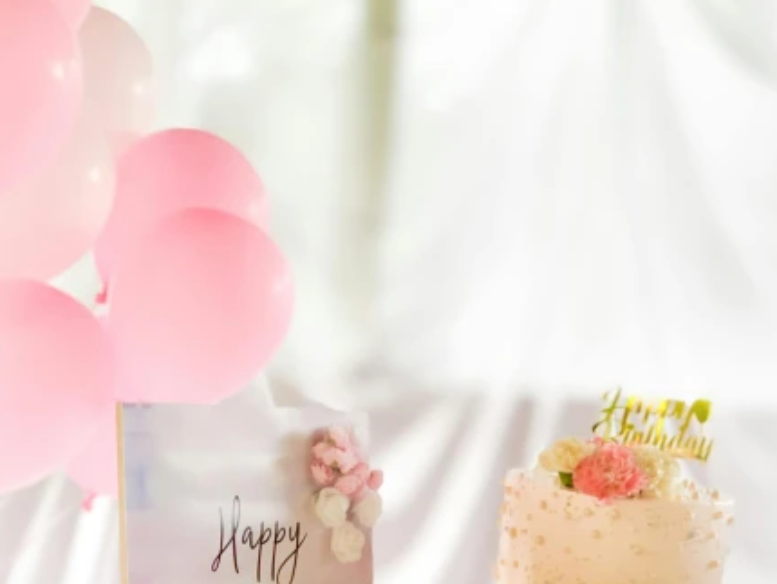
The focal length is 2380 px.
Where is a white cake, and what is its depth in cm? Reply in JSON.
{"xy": [611, 566], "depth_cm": 187.7}
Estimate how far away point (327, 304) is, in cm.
279.6
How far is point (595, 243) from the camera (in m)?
2.77
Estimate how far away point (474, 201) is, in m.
2.79
